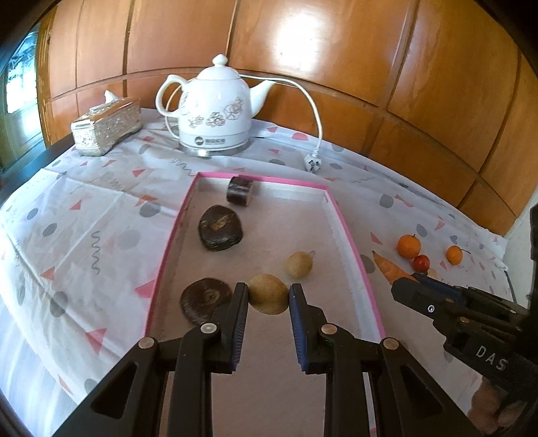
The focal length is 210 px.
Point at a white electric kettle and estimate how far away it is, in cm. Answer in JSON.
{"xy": [215, 111], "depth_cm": 29.8}
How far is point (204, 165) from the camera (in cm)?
30.4
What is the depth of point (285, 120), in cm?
44.5
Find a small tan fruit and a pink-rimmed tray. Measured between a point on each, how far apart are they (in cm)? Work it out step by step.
Small tan fruit: pixel (298, 265), depth ~ 19.3 cm
Pink-rimmed tray: pixel (340, 220), depth ~ 24.2 cm
Offset across the image ~ 7.5 cm
Depth offset = 24.2 - 19.3 = 4.9 cm
Straight-line distance = sqrt(offset across the image**2 + depth offset**2) = sqrt(7.5**2 + 4.9**2) = 9.0 cm
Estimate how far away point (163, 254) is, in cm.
16.1
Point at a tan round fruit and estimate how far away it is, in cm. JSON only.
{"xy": [269, 293], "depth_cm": 11.5}
